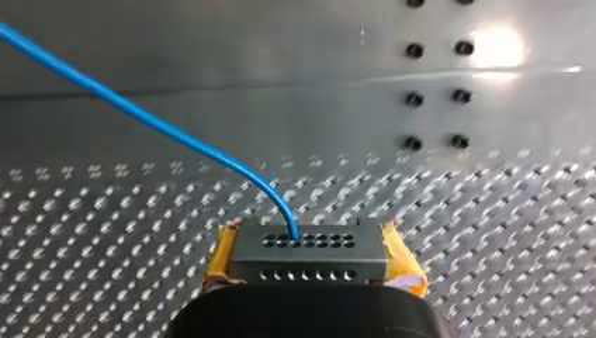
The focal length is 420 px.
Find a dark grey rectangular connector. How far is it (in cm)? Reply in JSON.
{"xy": [336, 255], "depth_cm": 11.0}
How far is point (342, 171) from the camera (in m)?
0.296
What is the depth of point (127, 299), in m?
0.341
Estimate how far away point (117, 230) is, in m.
0.321
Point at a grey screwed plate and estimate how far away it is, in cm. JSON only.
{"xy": [108, 238], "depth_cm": 32.3}
